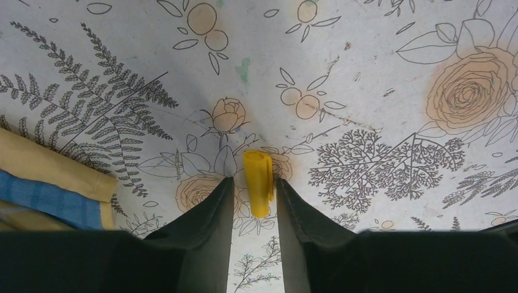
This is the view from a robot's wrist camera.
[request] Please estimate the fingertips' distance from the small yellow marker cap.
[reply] approx 0.6 cm
